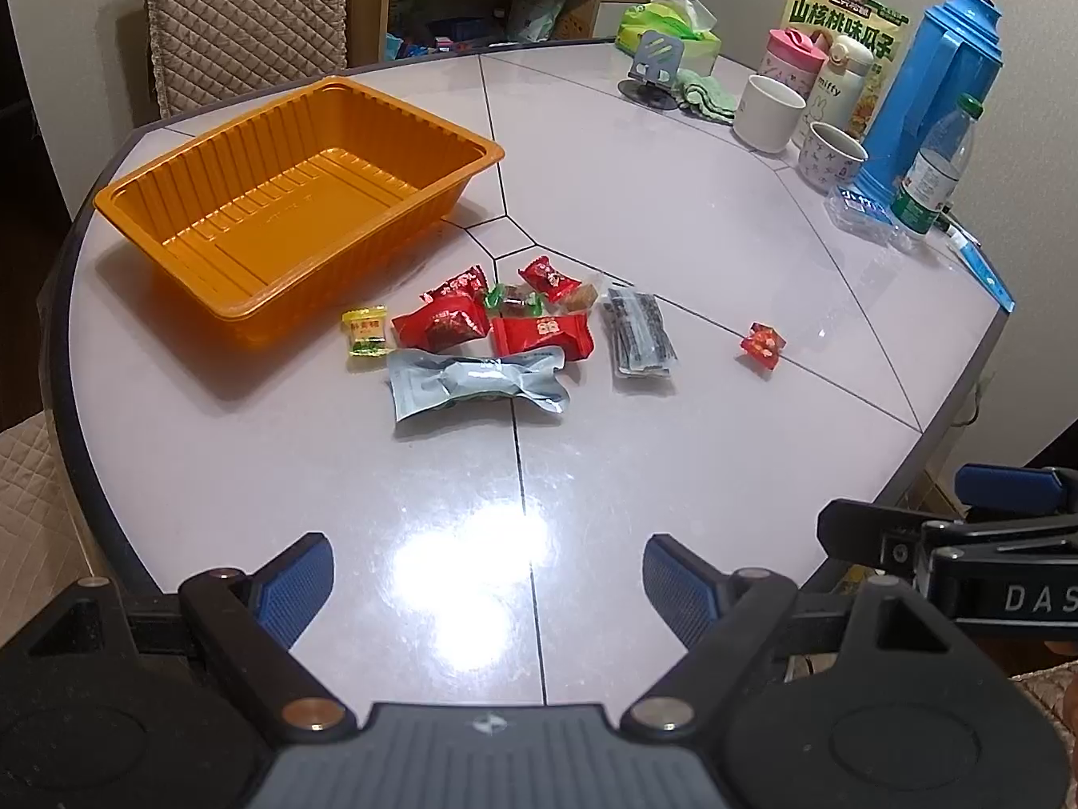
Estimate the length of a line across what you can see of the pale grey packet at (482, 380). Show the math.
Real span ≈ 10.6 cm
Endpoints: (391, 386), (555, 377)
Span in the image = √((555 - 391)² + (386 - 377)²) = 164 px
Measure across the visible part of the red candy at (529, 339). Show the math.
Real span ≈ 6.9 cm
Endpoints: (492, 341), (591, 337)
Span in the image = √((591 - 492)² + (341 - 337)²) = 99 px
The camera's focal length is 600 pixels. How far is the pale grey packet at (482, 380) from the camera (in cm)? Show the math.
Depth = focal length × real span / span in the image = 600 × 10.6 / 164 = 38.8 cm
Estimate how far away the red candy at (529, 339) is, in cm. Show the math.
Depth = focal length × real span / span in the image = 600 × 6.9 / 99 = 41.8 cm
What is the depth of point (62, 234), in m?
1.40
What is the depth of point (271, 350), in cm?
40.0
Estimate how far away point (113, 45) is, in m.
1.01
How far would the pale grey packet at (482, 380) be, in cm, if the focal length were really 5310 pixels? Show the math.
Depth = focal length × real span / span in the image = 5310 × 10.6 / 164 = 343.2 cm
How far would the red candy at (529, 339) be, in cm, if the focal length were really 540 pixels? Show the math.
Depth = focal length × real span / span in the image = 540 × 6.9 / 99 = 37.6 cm
